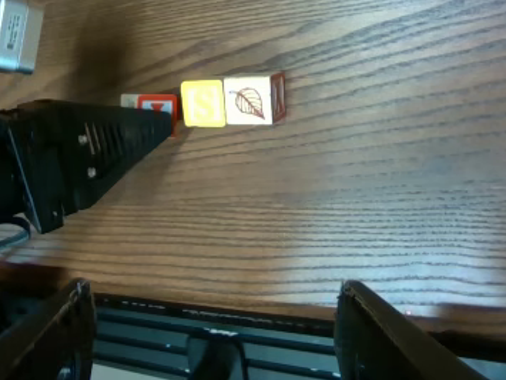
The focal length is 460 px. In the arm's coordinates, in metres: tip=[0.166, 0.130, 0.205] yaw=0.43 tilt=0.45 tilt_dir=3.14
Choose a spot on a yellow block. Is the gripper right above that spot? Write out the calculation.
Yellow block: pixel (203, 92)
Where the gripper would land: (356, 114)
Offset right in the image ≈ -0.093 m
Offset up in the image ≈ 0.012 m
Image right, in the arm's axes = (cos(yaw), sin(yaw)) = (cos(0.43), sin(0.43)) = (0.909, 0.417)
Image up, in the arm's axes = (-sin(yaw), cos(yaw)) = (-0.417, 0.909)
Move = offset right × image right + offset up × image up = -0.093 × (0.909, 0.417) + 0.012 × (-0.417, 0.909) = (-0.090, -0.028) m
New position = tip + move = (0.166, 0.130) + (-0.090, -0.028) = (0.076, 0.102) m
Distance to move = √((-0.090)² + (-0.028)²) = 0.094 m
Lined up (within 0.02 m)? 0.094 ≥ 0.02, so no
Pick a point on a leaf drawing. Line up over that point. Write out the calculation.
Leaf drawing: pixel (250, 102)
Where the gripper would land: (356, 114)
Offset right in the image ≈ -0.060 m
Offset up in the image ≈ 0.008 m
Image right, in the arm's axes = (cos(yaw), sin(yaw)) = (cos(0.43), sin(0.43)) = (0.909, 0.417)
Image up, in the arm's axes = (-sin(yaw), cos(yaw)) = (-0.417, 0.909)
Move = offset right × image right + offset up × image up = -0.060 × (0.909, 0.417) + 0.008 × (-0.417, 0.909) = (-0.058, -0.018) m
New position = tip + move = (0.166, 0.130) + (-0.058, -0.018) = (0.108, 0.112) m
Distance to move = √((-0.058)² + (-0.018)²) = 0.061 m
Lined up before moving (within 0.02 m)? 0.061 ≥ 0.02, so no
